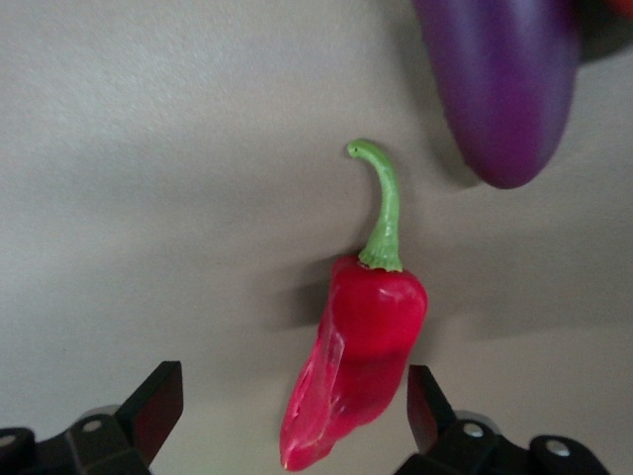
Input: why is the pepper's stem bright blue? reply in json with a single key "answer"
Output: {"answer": "the pepper's stem isn't blue, it's green"}
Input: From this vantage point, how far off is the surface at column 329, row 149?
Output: 5.9in
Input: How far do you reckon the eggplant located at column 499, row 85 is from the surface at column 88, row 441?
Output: 5.6in
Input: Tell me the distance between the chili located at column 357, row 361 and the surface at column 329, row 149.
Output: 3.3in
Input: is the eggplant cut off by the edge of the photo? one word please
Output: yes
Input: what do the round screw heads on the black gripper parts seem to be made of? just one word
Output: metal
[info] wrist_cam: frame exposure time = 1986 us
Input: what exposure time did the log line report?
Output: the log reported an exposure time of 1986 us.
